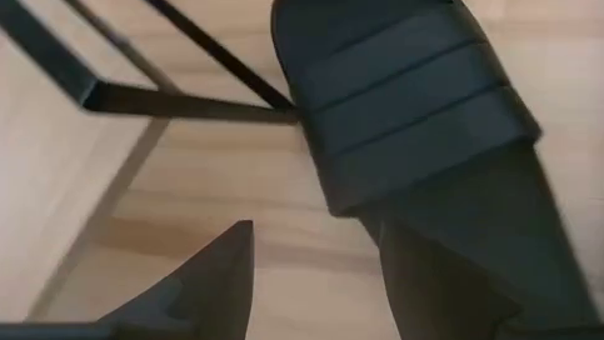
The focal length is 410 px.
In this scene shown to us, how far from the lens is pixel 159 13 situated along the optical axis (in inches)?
11.99

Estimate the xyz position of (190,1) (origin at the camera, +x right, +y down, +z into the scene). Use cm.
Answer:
(-8.3, -12.5, 29.7)

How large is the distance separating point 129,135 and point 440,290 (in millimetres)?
120

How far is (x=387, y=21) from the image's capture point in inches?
8.46

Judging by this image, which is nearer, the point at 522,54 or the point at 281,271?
the point at 522,54

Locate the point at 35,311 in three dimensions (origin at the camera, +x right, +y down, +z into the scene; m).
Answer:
(-0.116, 0.062, 0.171)

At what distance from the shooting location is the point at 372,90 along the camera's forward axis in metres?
0.206

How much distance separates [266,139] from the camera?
284 mm

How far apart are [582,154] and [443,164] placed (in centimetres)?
10.4

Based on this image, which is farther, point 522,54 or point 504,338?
point 522,54

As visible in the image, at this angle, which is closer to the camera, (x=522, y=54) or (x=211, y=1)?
(x=522, y=54)

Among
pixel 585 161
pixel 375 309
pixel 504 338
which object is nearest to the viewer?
pixel 504 338

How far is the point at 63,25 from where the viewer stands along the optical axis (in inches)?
5.89

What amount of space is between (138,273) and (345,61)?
237 millimetres

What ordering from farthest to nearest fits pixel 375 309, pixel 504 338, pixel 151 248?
pixel 151 248
pixel 375 309
pixel 504 338

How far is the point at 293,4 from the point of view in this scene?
0.785 ft

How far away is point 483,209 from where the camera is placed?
22.5cm

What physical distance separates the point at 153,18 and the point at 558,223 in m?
0.303

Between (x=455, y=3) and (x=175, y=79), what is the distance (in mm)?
199

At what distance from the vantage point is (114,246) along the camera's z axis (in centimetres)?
33.0

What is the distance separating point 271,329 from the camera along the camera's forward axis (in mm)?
292

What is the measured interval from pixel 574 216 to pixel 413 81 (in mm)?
131

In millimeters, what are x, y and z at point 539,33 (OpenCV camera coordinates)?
(137, -79, 238)
